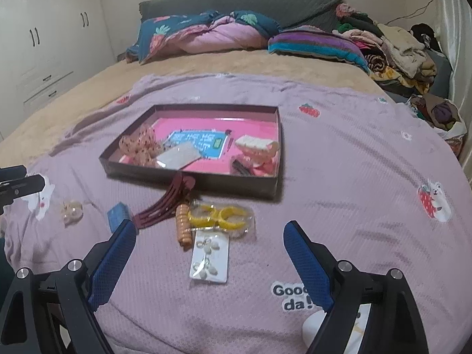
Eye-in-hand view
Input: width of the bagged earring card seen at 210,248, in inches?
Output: 1.6 in
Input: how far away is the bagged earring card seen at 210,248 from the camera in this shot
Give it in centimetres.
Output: 22.8 cm
